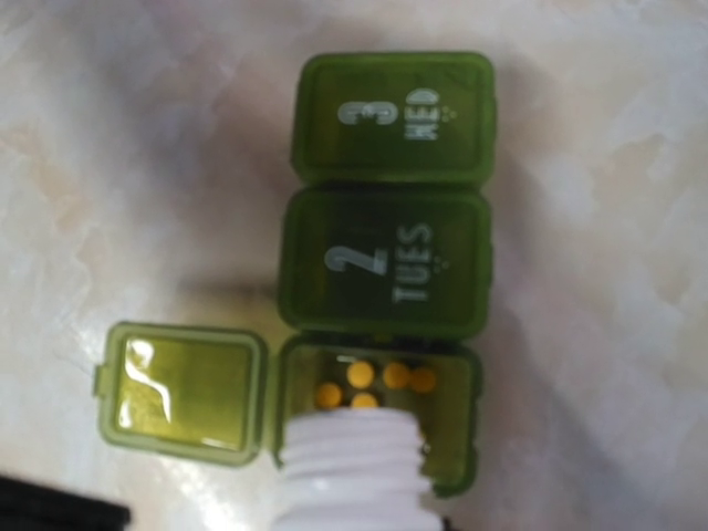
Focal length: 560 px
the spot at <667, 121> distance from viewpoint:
12.2 cm
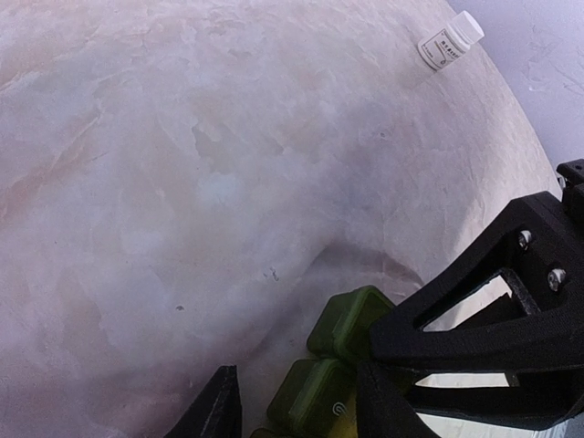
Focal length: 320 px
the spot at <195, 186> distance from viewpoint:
11.3 cm
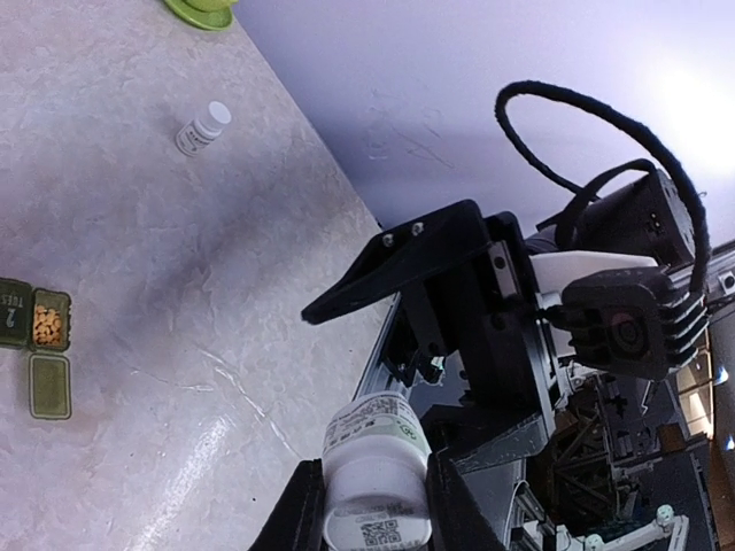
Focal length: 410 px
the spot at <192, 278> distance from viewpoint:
33.9 cm
